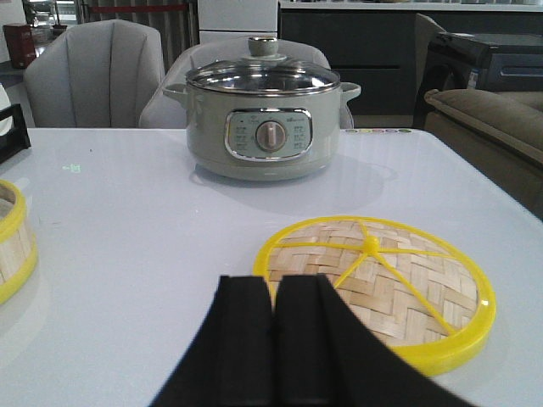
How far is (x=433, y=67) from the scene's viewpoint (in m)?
2.153

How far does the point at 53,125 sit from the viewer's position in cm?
147.0

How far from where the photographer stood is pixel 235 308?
0.097m

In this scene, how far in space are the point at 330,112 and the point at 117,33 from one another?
3.647 ft

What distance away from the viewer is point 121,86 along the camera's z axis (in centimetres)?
143.4

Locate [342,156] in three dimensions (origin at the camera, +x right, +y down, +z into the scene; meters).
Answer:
(0.131, -0.067, 0.744)

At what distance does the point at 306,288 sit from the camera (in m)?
0.110

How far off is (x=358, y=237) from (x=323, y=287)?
32.5cm

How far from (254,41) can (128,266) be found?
376 millimetres

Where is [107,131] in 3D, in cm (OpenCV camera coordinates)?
(-32.9, -12.8, 85.7)

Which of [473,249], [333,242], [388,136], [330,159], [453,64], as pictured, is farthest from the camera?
[453,64]

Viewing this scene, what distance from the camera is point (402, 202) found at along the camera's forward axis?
583 mm

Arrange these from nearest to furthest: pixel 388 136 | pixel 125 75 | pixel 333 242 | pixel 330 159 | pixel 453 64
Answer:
pixel 333 242, pixel 330 159, pixel 388 136, pixel 125 75, pixel 453 64

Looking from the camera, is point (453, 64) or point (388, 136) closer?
point (388, 136)

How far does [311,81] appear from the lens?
60.1 cm

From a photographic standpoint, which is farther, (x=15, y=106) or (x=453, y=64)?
(x=453, y=64)

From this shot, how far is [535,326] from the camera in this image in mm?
367

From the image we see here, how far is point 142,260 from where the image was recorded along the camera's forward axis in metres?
0.449

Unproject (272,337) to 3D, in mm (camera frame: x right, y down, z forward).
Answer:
(1, 31, 92)

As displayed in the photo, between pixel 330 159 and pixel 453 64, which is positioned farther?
pixel 453 64

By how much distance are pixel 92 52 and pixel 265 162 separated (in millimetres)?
1131

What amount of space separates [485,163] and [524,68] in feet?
2.187

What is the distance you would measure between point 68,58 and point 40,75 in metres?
0.108
